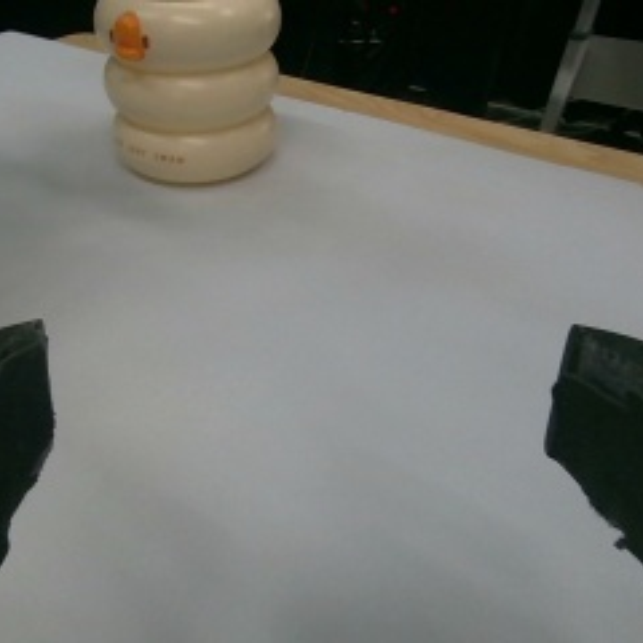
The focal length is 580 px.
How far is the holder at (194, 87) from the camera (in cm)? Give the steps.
Physical size ≈ 9.4 cm
Opposite edges: (108, 92), (274, 92)
Apparent size = 274 - 108 = 166 px
Depth = focal length × physical size / apparent size = 580 × 9.4 / 166 = 32.8 cm
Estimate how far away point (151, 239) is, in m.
0.303
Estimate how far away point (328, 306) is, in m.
0.260
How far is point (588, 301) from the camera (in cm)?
26.1
